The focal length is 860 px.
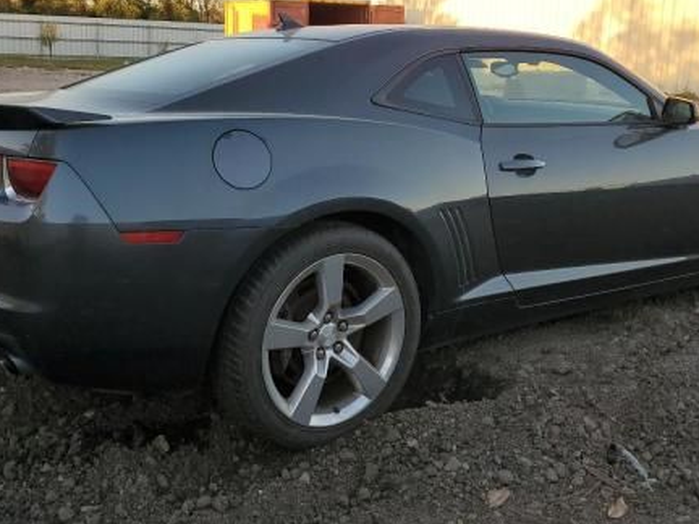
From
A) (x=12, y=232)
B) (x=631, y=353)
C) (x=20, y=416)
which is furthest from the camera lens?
(x=631, y=353)

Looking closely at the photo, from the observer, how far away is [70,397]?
3265 millimetres

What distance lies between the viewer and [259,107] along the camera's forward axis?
2.84 m

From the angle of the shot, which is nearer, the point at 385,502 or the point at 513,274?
the point at 385,502

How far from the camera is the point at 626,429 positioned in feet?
10.4

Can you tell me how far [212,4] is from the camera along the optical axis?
61846 millimetres

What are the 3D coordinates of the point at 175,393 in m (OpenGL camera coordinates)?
(-0.67, -0.51, -3.37)

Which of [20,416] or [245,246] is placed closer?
[245,246]

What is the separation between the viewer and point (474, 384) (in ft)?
11.7

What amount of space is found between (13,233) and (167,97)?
0.73 meters

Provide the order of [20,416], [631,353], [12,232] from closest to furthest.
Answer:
[12,232], [20,416], [631,353]

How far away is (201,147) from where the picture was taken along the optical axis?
2599 mm

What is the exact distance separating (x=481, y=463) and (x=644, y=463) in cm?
56

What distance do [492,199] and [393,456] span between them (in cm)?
103

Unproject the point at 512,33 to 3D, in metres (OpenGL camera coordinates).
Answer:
(0.71, 1.01, -3.73)

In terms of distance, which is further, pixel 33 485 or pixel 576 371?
pixel 576 371

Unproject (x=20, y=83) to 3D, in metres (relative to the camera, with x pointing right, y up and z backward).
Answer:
(-8.16, 4.43, -21.14)

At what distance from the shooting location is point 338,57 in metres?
3.13

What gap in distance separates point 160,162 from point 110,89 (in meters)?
0.90

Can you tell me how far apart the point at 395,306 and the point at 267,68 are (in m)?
0.95

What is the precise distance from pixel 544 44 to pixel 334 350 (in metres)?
1.76

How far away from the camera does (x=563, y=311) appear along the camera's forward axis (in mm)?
3688

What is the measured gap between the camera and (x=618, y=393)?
3.40 m
